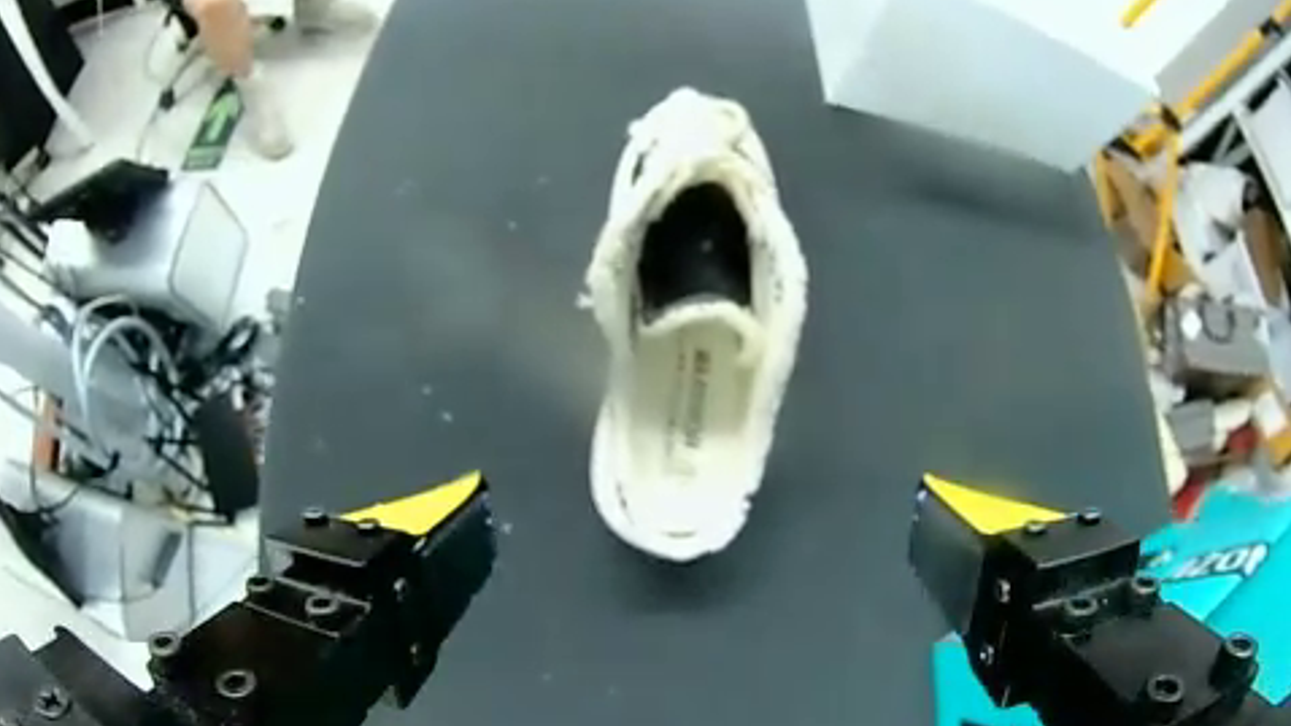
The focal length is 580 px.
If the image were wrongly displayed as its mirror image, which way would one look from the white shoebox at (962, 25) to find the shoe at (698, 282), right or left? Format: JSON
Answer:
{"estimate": "right"}
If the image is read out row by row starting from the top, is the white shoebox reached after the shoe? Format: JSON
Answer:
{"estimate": "no"}
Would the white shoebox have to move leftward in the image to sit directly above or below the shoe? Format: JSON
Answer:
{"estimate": "yes"}
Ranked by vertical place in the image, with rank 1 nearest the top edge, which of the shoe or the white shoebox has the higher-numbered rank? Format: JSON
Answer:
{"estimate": "the shoe"}
